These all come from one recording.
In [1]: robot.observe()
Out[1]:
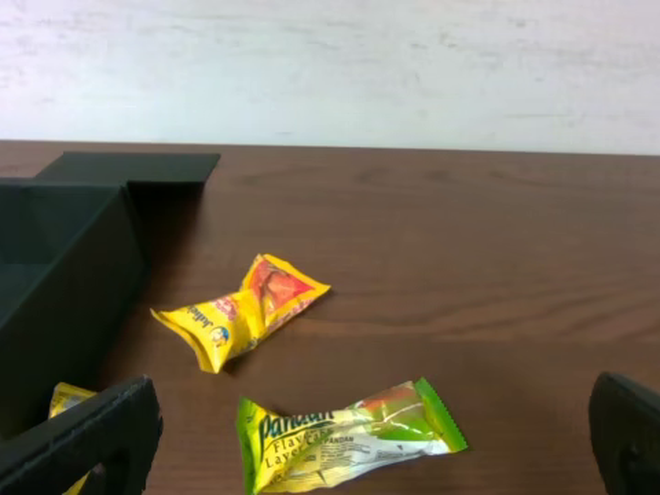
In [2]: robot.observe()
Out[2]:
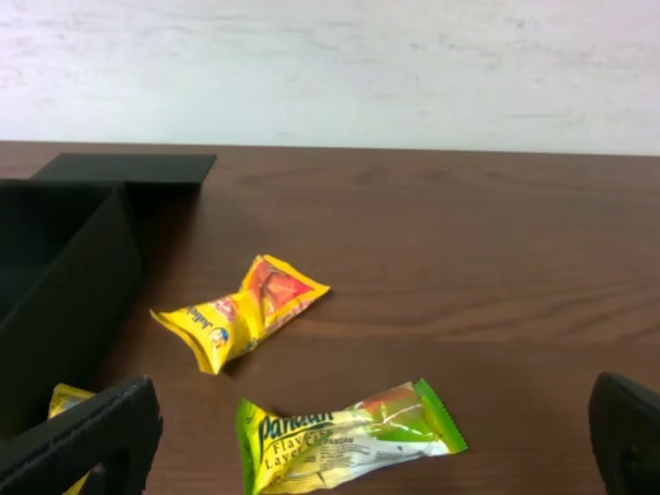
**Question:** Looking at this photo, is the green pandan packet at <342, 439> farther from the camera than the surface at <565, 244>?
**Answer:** No.

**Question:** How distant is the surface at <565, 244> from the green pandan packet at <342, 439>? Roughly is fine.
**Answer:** About 0.30 metres.

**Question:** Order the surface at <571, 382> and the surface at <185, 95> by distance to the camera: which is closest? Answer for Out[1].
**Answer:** The surface at <571, 382>.

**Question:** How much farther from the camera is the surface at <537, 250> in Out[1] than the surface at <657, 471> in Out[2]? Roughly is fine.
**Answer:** 0.34 metres.

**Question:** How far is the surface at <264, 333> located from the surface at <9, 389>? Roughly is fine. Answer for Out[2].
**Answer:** About 0.14 metres.

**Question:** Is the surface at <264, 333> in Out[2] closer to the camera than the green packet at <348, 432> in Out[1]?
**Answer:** No.

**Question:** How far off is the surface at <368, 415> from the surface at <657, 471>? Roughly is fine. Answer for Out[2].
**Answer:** About 0.20 metres.

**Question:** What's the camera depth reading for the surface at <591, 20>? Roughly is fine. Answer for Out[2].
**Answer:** About 0.50 metres.

